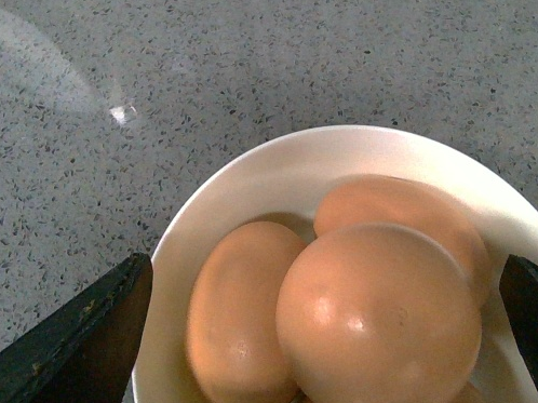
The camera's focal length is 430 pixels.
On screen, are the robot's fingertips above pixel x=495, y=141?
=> No.
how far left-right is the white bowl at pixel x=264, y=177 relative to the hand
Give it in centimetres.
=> 1.5 centimetres to the left or so.
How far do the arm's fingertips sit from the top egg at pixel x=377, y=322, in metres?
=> That's about 0.026 metres.
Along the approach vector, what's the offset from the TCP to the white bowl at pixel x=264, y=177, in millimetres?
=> That'd be 40 millimetres.
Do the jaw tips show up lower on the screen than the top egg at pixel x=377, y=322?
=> No.
